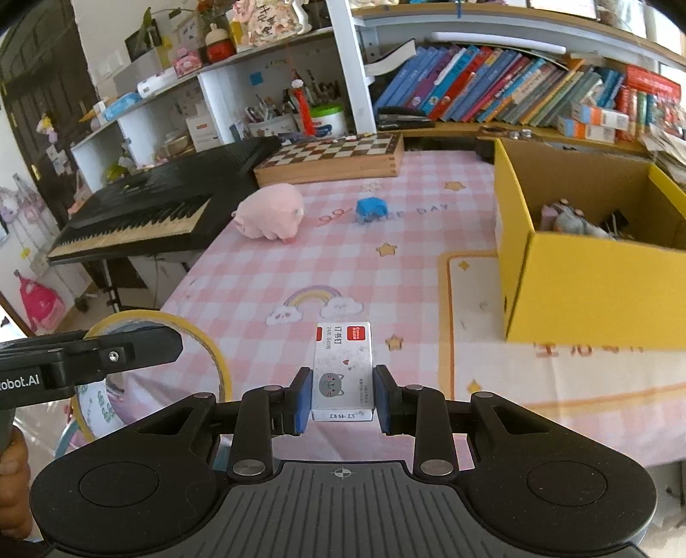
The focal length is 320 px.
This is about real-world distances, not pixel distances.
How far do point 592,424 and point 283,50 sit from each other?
1.109 metres

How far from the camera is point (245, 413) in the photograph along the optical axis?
0.261ft

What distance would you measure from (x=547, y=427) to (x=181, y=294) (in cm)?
45.5

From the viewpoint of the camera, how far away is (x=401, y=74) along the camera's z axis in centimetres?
59.6

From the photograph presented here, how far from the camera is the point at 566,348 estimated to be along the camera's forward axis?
0.791 ft

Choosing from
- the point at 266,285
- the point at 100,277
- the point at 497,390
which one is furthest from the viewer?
the point at 100,277

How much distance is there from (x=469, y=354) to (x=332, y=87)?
0.839m

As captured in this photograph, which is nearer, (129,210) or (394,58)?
(394,58)

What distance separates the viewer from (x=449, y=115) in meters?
0.632

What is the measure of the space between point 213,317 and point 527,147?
437 mm

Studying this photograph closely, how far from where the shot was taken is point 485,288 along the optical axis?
0.316 metres

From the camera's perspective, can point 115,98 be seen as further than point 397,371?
Yes

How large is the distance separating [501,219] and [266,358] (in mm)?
288

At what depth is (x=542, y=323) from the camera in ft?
0.768

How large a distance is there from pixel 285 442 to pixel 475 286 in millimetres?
247

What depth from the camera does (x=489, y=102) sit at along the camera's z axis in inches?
22.88

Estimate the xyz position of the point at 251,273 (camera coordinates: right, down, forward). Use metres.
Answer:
(-0.124, -0.032, 0.416)

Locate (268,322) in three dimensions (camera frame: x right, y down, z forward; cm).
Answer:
(-8.4, 2.8, 34.2)

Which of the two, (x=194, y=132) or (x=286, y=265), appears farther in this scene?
(x=194, y=132)

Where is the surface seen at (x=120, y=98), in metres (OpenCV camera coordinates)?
(-0.775, -0.684, 0.742)

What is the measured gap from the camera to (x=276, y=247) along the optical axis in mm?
452

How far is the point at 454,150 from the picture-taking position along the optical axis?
2.180ft

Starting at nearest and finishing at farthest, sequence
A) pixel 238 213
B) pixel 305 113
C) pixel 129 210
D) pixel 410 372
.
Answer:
pixel 410 372 → pixel 238 213 → pixel 305 113 → pixel 129 210
